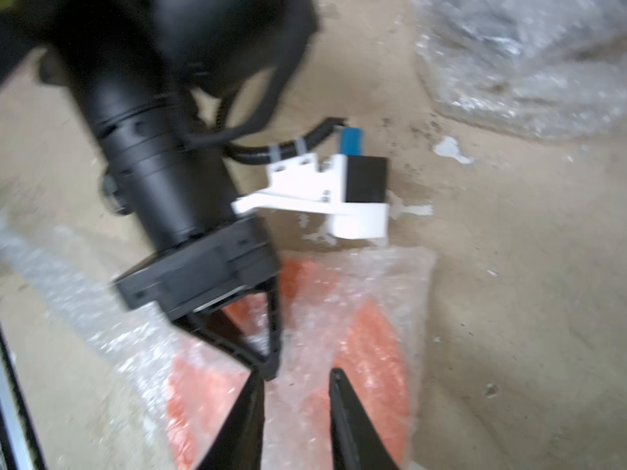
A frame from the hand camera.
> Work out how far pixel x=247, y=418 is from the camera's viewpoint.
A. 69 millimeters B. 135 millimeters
A
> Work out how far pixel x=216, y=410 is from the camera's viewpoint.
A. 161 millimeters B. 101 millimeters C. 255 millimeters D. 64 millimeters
A
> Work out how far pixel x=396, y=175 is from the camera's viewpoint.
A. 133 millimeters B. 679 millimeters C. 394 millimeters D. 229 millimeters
D
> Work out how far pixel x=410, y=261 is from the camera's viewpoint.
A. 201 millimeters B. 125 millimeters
A
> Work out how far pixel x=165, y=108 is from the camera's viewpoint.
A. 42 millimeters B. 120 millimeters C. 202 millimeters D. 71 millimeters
B
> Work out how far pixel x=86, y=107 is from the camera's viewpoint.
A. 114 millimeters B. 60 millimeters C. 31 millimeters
A
